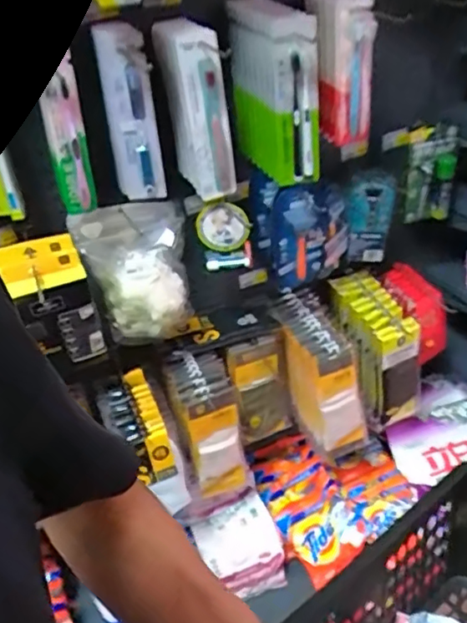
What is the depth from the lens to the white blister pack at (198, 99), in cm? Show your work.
Edges: (179, 18), (217, 199)
Physical size across the line of sight ≈ 28.5 cm
Size in the image = sqrt((217 - 179)^2 + (199 - 18)^2) = 185 px
Focal length ≈ 580 px
Depth = focal length * physical size / size in the image = 580 * 28.5 / 185 = 89.4 cm
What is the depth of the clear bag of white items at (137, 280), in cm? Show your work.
Edges: (130, 203), (130, 343)
Physical size across the line of sight ≈ 23.3 cm
Size in the image = 343 - 203 = 140 px
Depth = focal length * physical size / size in the image = 580 * 23.3 / 140 = 96.5 cm
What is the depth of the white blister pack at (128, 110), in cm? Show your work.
Edges: (115, 21), (147, 199)
Physical size across the line of sight ≈ 27.3 cm
Size in the image = sqrt((147 - 115)^2 + (199 - 21)^2) = 181 px
Depth = focal length * physical size / size in the image = 580 * 27.3 / 181 = 87.5 cm
